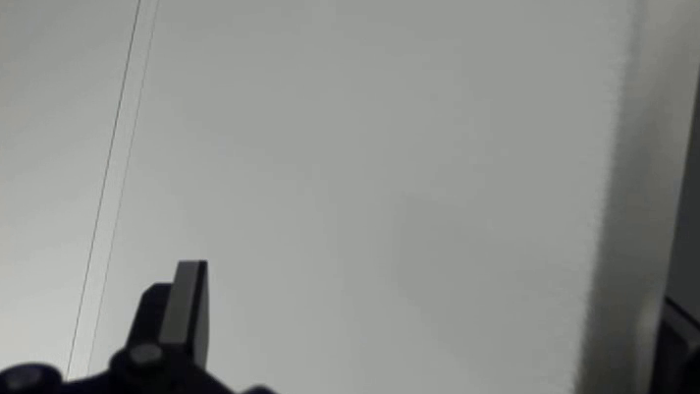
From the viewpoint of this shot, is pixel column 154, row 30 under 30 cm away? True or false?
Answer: false
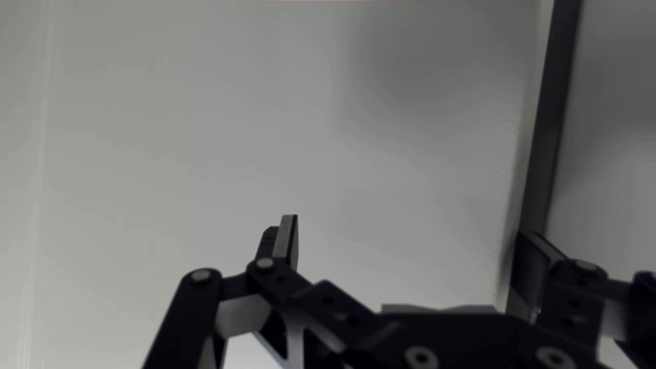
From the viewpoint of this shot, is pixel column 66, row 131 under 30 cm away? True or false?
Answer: false
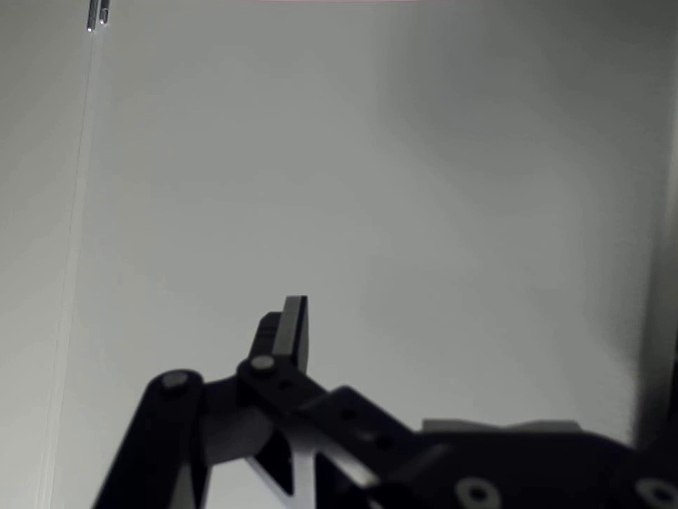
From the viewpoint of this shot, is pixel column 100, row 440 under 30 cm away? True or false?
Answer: false
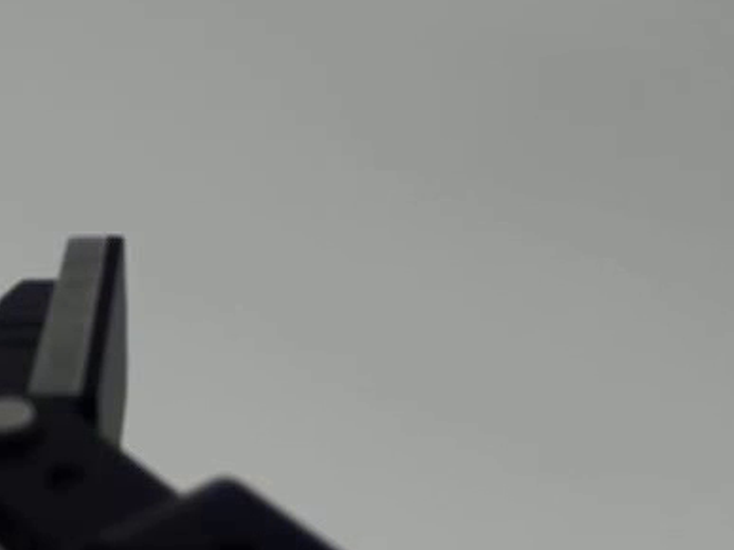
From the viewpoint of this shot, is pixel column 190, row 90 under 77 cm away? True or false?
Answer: true
